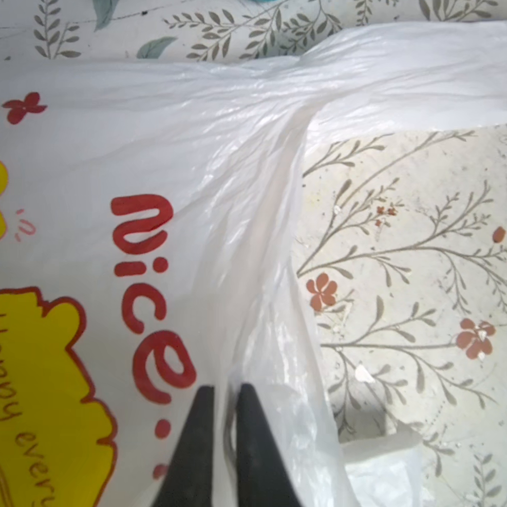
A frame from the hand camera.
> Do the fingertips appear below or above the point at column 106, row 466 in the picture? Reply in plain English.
The fingertips appear above the point at column 106, row 466 in the picture.
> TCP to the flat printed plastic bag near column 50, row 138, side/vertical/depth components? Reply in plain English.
You'd move 8.3 cm left, 4.1 cm up and 9.9 cm forward.
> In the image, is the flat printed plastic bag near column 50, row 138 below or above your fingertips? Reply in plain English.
The flat printed plastic bag near column 50, row 138 appears above the fingertips in the image.
